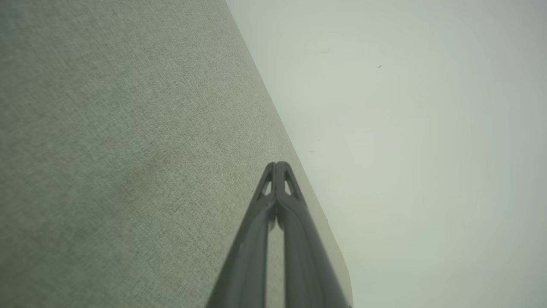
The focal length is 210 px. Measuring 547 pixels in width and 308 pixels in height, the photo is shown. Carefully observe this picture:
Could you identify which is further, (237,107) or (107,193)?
(237,107)

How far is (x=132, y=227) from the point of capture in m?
0.134

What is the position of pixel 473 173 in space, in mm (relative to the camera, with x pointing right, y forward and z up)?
(638, 645, -32)

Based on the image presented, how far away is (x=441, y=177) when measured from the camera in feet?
2.196

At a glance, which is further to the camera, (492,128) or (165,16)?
(492,128)

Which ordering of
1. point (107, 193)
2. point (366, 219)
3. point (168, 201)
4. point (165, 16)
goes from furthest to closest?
point (366, 219)
point (165, 16)
point (168, 201)
point (107, 193)

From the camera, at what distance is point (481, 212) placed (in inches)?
28.09

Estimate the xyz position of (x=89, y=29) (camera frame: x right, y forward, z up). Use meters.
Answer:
(-0.130, 0.137, 0.094)

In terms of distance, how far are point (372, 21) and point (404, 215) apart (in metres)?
0.657

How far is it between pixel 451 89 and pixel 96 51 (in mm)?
731

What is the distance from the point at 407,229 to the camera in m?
0.800

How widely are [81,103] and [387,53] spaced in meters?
0.620

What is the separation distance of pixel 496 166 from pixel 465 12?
470mm

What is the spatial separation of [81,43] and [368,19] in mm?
574

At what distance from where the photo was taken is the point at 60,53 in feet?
0.388

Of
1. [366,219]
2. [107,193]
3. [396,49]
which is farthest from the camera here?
[366,219]

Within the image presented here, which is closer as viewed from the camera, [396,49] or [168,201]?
[168,201]

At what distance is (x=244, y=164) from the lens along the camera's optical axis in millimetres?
266

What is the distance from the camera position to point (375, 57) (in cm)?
53.0

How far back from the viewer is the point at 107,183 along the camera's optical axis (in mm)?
127

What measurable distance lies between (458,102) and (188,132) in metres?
0.700

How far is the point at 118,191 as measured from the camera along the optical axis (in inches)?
5.17

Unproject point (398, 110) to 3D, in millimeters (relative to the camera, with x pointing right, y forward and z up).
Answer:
(351, 587, 152)
